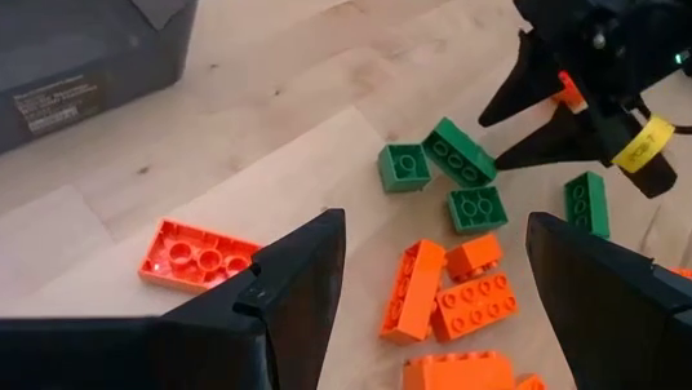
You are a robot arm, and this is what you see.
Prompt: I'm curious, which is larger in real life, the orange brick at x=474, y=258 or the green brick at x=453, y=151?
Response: the green brick

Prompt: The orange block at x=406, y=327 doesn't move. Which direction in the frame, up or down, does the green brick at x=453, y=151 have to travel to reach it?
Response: down

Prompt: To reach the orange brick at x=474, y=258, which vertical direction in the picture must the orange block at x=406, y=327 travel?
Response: up

